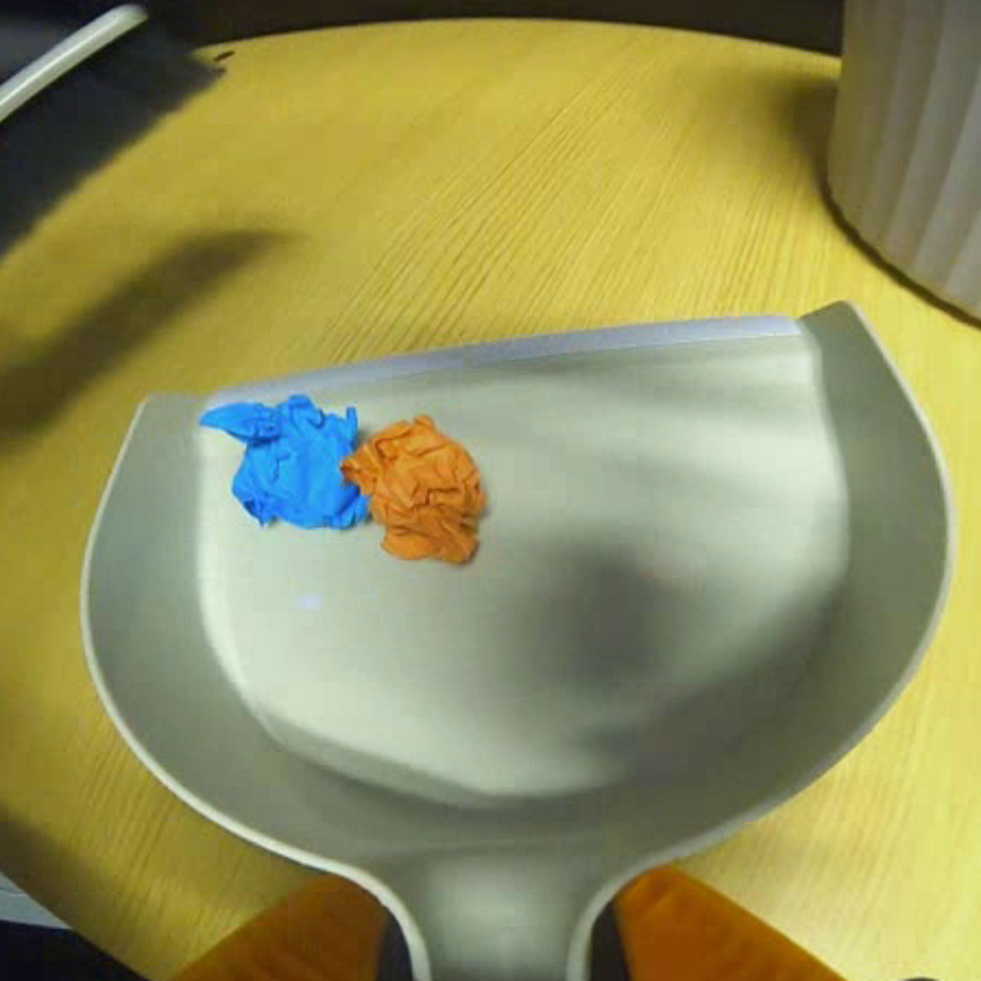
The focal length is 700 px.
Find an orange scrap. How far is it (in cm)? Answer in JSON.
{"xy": [415, 474], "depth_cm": 17.0}
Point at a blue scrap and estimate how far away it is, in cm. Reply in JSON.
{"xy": [297, 441], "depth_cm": 17.8}
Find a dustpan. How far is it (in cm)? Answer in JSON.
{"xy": [482, 729], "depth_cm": 14.9}
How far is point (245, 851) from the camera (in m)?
0.15
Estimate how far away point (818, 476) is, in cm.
15.4
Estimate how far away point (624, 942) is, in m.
0.09
